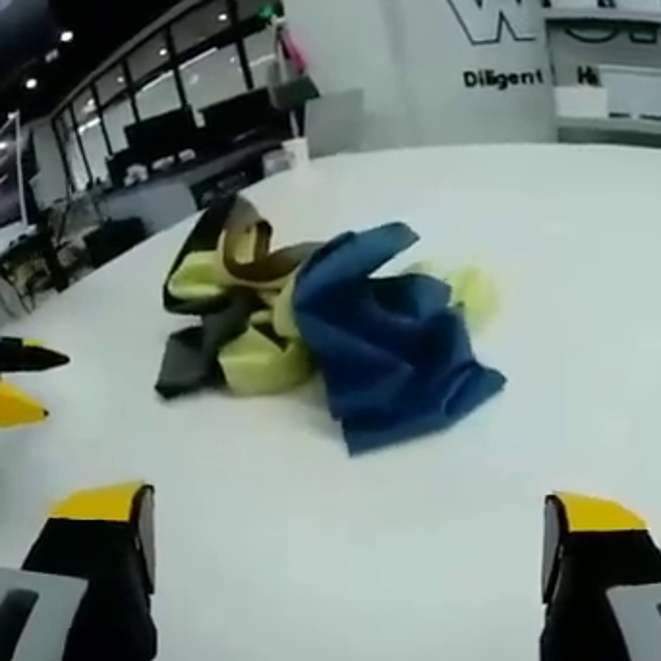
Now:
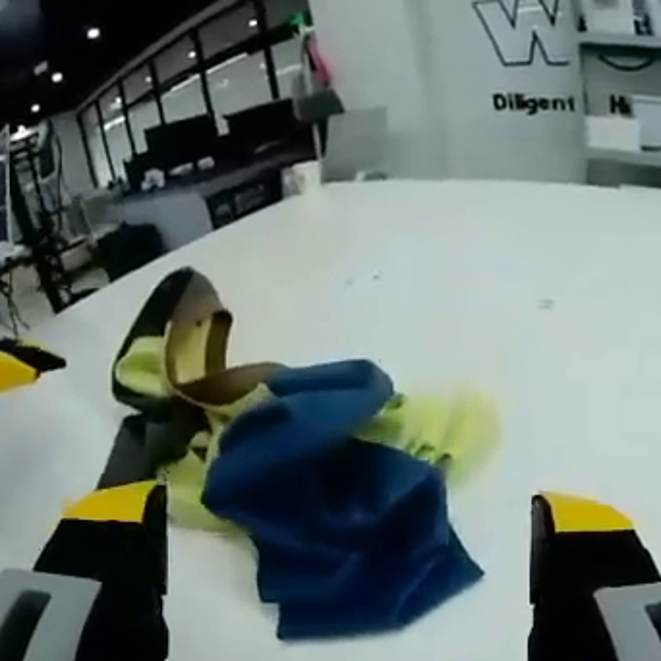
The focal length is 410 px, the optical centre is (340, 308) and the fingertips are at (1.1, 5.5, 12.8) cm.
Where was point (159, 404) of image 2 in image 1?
[214, 301]
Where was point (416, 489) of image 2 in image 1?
[446, 312]
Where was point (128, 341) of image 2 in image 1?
[180, 258]
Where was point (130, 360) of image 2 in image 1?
[183, 273]
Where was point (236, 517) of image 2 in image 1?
[311, 326]
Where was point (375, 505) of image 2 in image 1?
[418, 314]
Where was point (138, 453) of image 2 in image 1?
[191, 358]
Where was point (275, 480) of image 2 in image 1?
[344, 288]
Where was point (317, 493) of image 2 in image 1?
[373, 304]
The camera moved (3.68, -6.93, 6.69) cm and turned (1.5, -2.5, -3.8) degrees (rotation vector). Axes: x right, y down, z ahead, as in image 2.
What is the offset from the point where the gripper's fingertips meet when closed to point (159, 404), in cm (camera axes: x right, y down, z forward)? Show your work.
In image 1: (214, 301)
Lens distortion: too large to triangulate
Depth by eye ≈ 25.7 cm
Right of the camera ≈ -12.5 cm
Down from the camera ≈ 6.7 cm
From the fingertips = (right, down, depth) - fingertips = (-12.5, 6.7, 25.7) - (1.1, 5.5, 12.8) = (-13.6, 1.2, 12.9) cm
Would closing now pinch that exact spot? no
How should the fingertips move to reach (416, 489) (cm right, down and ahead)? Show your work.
In image 1: (446, 312)
Lens distortion: too large to triangulate
Depth by eye ≈ 17.1 cm
Right of the camera ≈ 3.4 cm
Down from the camera ≈ 8.3 cm
From the fingertips = (right, down, depth) - fingertips = (3.4, 8.3, 17.1) - (1.1, 5.5, 12.8) = (2.3, 2.8, 4.3) cm
Would closing now pinch that exact spot? no
